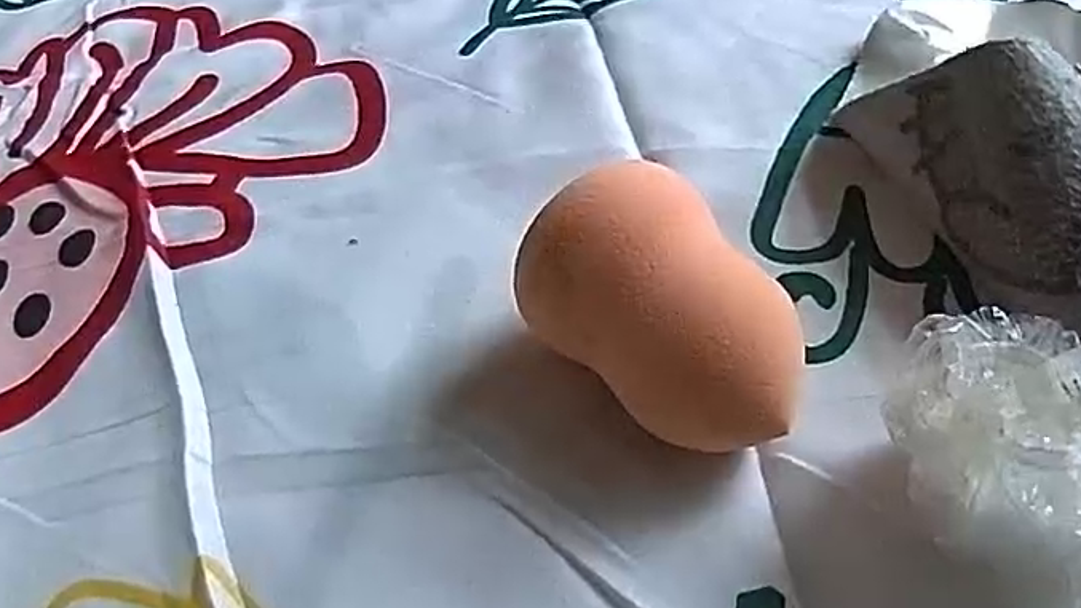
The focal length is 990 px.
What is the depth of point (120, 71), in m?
0.257
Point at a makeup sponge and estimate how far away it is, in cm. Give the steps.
Location: (631, 284)
Edges: (552, 199), (785, 431)
Size in pixels = sqrt((785 - 552)**2 + (431 - 199)**2) = 329 px
Real size ~ 5.5 cm
Depth = focal length * real size / size in pixels = 990 * 5.5 / 329 = 16.6 cm
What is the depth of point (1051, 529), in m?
0.129
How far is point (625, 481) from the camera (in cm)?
16.9
